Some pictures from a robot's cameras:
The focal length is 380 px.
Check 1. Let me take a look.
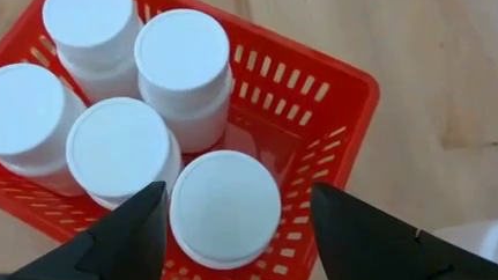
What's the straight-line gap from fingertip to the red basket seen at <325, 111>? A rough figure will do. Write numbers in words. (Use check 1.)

Eight centimetres

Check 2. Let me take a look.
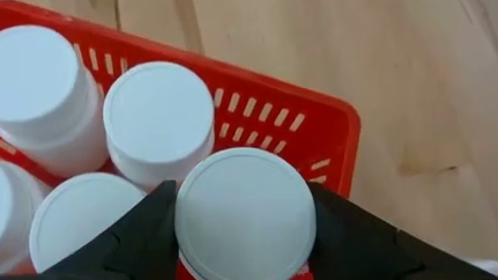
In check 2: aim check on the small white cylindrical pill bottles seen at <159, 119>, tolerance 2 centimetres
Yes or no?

No

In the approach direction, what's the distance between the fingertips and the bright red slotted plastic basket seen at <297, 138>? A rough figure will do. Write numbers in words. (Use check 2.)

Five centimetres

